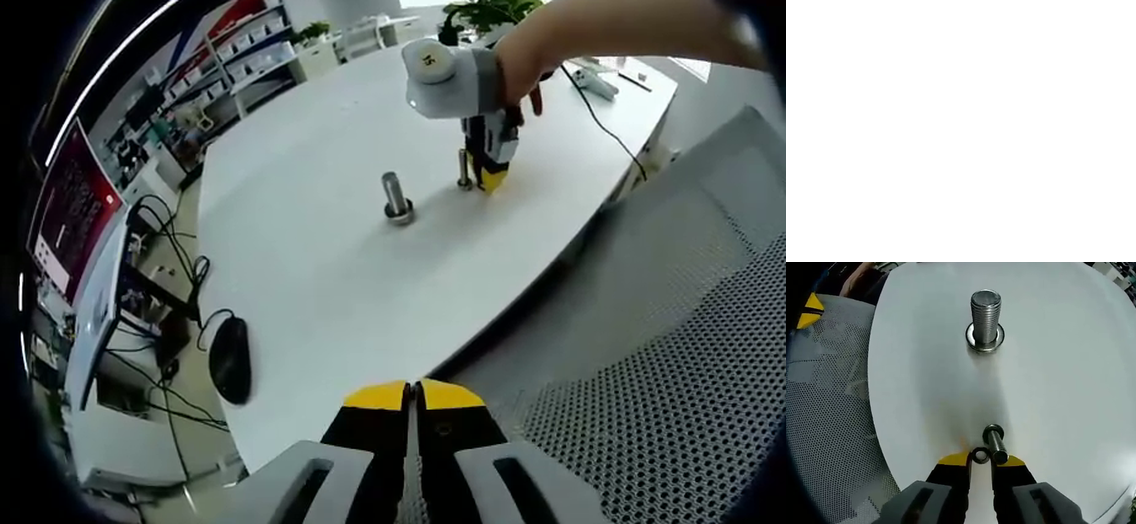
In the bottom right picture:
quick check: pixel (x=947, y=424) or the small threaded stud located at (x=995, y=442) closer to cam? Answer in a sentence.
Of pixel (x=947, y=424) and the small threaded stud located at (x=995, y=442), the lower depth value goes to the small threaded stud located at (x=995, y=442).
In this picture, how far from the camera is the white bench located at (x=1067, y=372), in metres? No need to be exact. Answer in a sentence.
Relative to the camera, the white bench located at (x=1067, y=372) sits at a depth of 0.11 metres.
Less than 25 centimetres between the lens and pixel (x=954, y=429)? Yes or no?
Yes.
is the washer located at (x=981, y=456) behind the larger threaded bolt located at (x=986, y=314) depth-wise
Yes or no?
Yes.
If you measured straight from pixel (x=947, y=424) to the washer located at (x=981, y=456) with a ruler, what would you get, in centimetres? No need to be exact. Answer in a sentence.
Measured in 3D, the distance from pixel (x=947, y=424) to the washer located at (x=981, y=456) is 5 centimetres.
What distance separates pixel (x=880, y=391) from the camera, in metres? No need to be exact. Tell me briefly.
Pixel (x=880, y=391) sits 0.14 metres from the camera.
